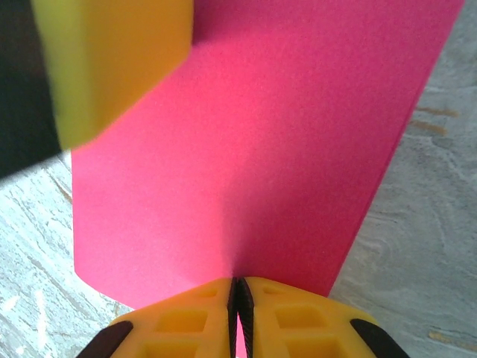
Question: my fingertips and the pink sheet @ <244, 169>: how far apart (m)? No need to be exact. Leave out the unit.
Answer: 0.04

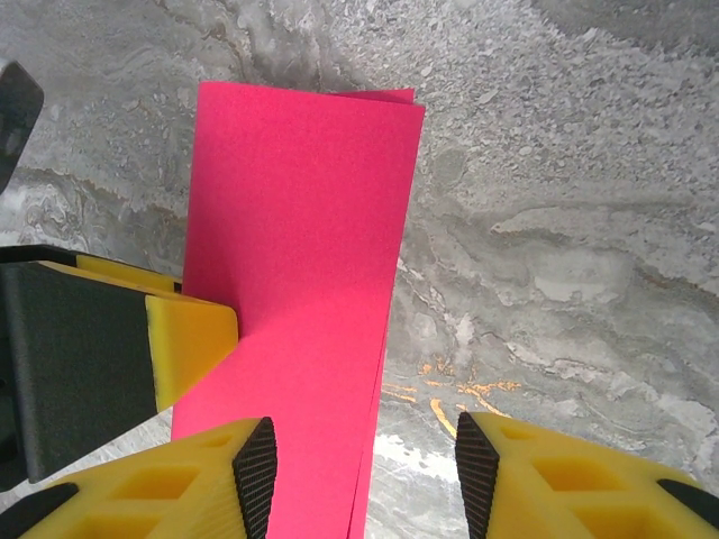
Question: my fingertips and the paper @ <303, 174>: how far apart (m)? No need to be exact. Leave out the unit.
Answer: 0.10

